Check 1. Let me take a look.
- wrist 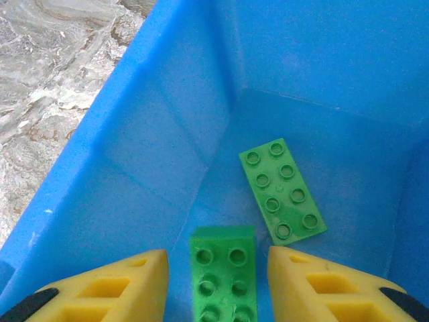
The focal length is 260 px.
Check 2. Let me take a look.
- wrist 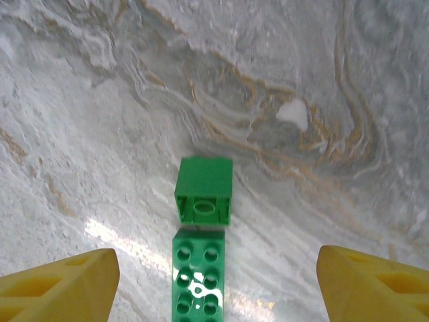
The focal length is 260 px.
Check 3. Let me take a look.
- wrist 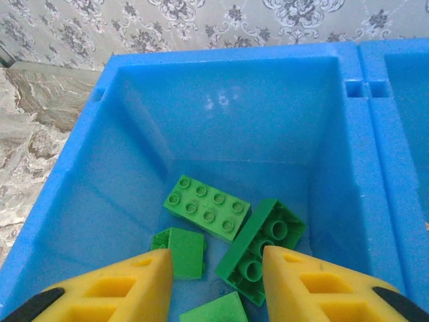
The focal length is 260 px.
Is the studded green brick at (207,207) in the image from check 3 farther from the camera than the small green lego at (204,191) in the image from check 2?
yes
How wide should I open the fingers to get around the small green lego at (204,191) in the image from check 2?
1.2 in
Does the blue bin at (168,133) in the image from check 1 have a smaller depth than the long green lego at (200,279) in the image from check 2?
yes
